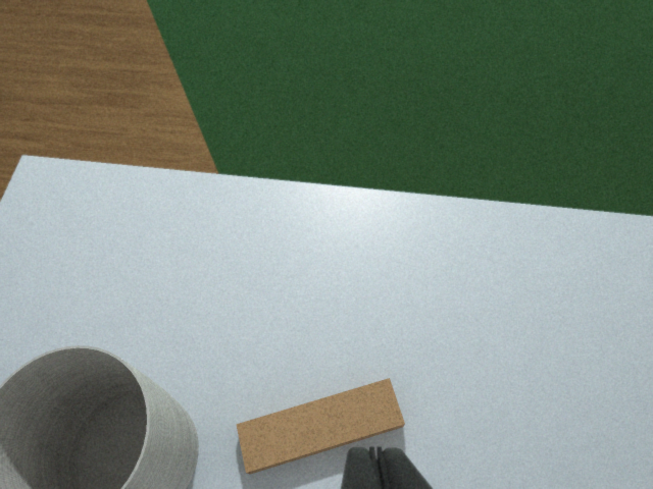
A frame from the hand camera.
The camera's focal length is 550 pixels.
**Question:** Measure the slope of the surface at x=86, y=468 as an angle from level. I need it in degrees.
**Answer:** 0

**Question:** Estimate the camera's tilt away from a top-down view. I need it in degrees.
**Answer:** 26

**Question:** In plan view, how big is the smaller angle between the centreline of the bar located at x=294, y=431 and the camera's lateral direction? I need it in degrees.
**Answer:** 16

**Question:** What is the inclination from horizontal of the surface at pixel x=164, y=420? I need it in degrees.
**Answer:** 89

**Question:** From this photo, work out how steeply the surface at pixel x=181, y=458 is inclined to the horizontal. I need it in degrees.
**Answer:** 88

